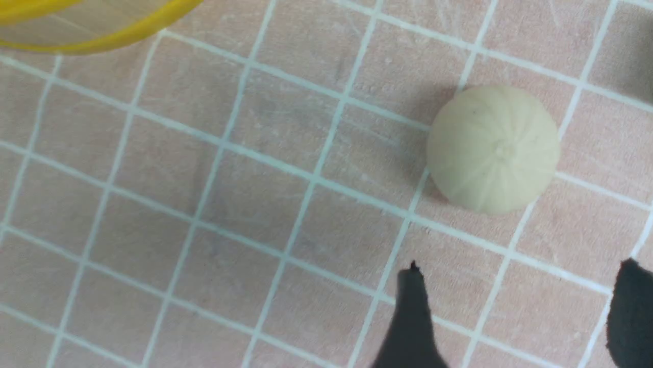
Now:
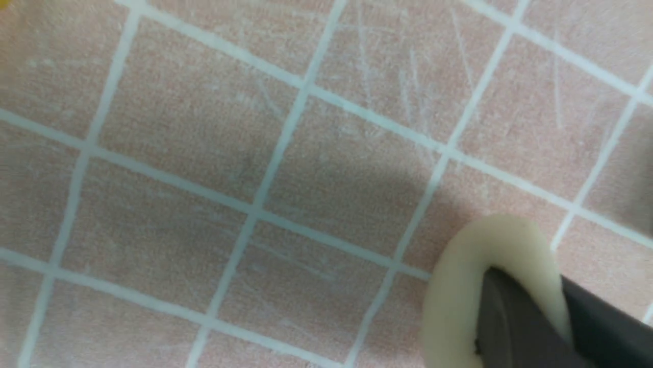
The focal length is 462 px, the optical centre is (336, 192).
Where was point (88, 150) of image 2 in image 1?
[245, 64]
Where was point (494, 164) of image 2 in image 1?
[511, 54]
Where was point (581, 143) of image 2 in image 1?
[579, 33]
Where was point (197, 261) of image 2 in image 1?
[308, 134]
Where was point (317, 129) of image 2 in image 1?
[382, 39]
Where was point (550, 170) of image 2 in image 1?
[556, 55]
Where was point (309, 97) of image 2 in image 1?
[375, 18]
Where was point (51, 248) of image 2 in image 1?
[222, 127]
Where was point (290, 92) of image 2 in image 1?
[363, 16]
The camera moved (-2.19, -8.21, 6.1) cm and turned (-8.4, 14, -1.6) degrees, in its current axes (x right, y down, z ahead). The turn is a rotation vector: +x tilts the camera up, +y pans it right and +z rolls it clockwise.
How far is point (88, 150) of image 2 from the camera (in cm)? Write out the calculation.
Match in image 1: (245, 64)
Lens distortion: small
Without the rotation = (245, 64) rotated by (8.4, -14, 1.6) degrees = (115, -32)
Parallax in y = -32 - 150 = -182 px
Pixels from centre = -32 - 192 = -224 px
Depth = (focal length * move down - pixels from centre * move ahead) / parallax = (462 * (-8.21) - (-224) * 6.1) / (-182) = (-3793.02 - (-1366.4)) / (-182) = -2426.62 / (-182) = 13.3 cm
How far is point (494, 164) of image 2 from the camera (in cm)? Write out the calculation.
Match in image 1: (511, 54)
Lens distortion: small
Without the rotation = (511, 54) rotated by (8.4, -14, 1.6) degrees = (401, -9)
Parallax in y = -9 - 164 = -173 px
Pixels from centre = -9 - 192 = -201 px
Depth = (focal length * move down - pixels from centre * move ahead) / parallax = (462 * (-8.21) - (-201) * 6.1) / (-173) = (-3793.02 - (-1226.1)) / (-173) = -2566.92 / (-173) = 14.8 cm
